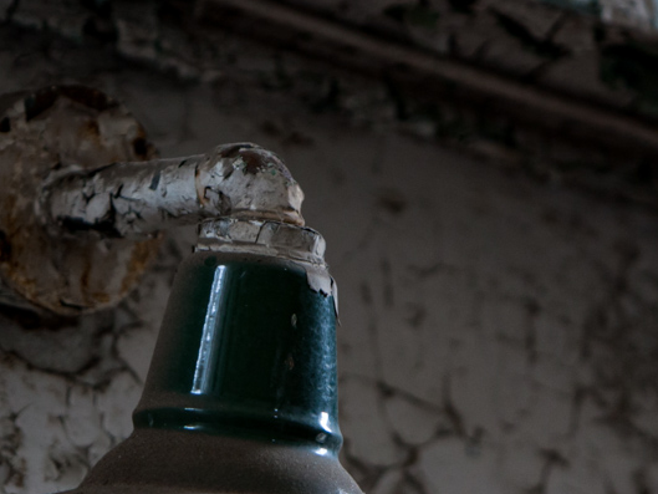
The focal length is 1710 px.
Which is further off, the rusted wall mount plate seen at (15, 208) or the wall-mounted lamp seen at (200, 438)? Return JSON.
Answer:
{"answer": "rusted wall mount plate"}
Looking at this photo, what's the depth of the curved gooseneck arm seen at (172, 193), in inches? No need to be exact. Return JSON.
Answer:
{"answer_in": 32}
